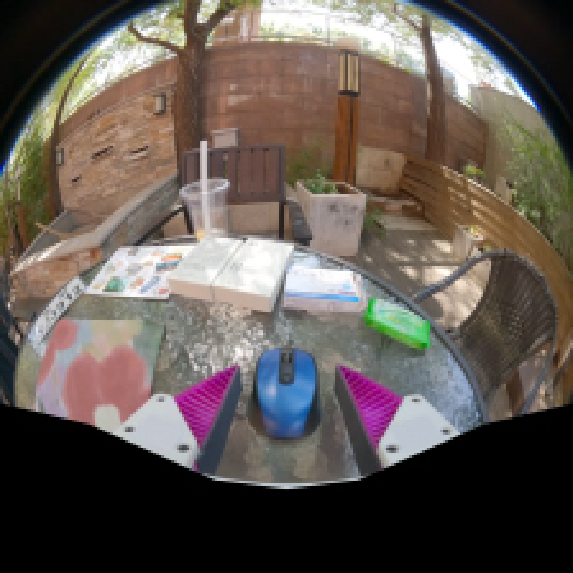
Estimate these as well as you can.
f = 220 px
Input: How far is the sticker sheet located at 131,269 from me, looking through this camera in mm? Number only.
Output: 334
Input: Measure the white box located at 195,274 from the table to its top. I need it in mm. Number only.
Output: 26
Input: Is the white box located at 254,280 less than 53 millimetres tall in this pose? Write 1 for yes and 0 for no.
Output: 1
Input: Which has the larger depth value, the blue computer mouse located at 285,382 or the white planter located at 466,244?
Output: white planter
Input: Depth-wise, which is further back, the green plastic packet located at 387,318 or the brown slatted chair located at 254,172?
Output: brown slatted chair
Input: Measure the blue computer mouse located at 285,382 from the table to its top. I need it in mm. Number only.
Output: 38
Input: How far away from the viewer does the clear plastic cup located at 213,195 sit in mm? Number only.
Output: 322
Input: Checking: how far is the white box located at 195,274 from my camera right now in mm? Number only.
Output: 283
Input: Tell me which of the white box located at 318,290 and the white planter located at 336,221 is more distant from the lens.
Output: white planter
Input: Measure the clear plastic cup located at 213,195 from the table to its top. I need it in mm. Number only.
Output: 104
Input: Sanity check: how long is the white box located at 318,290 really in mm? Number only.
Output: 97
